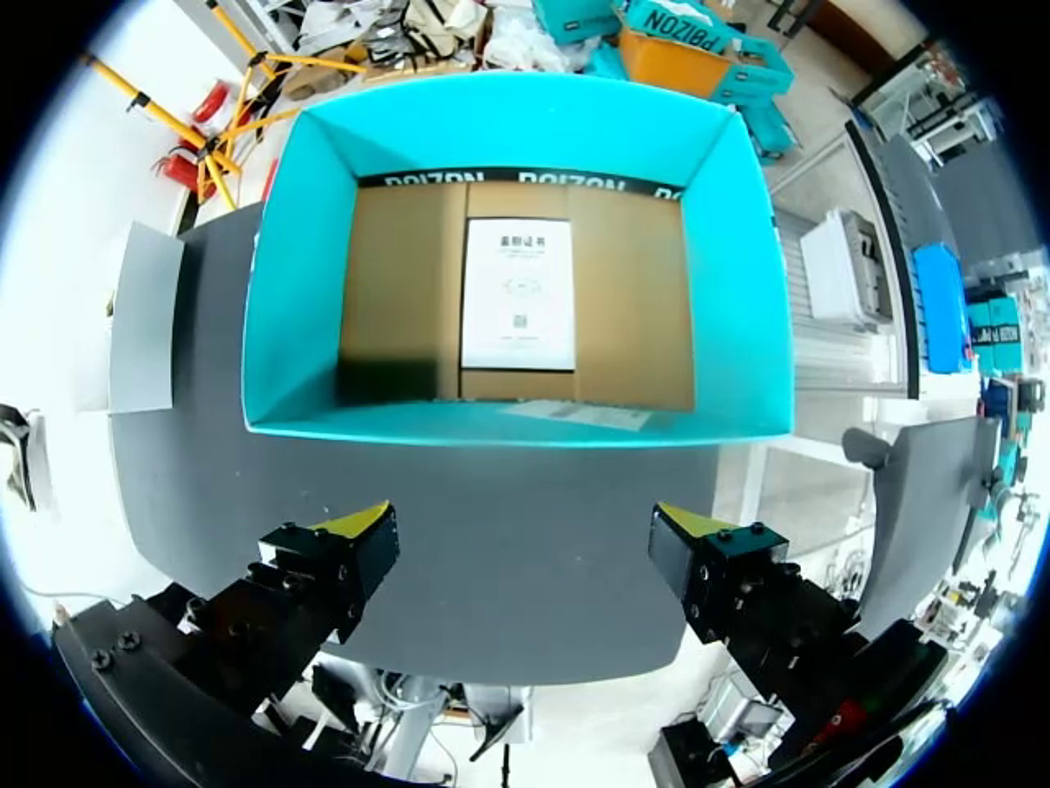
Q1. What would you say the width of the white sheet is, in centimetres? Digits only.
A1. 11.3

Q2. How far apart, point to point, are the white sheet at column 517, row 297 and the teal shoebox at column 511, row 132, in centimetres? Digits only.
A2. 16.9

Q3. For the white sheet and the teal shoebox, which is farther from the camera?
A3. white sheet

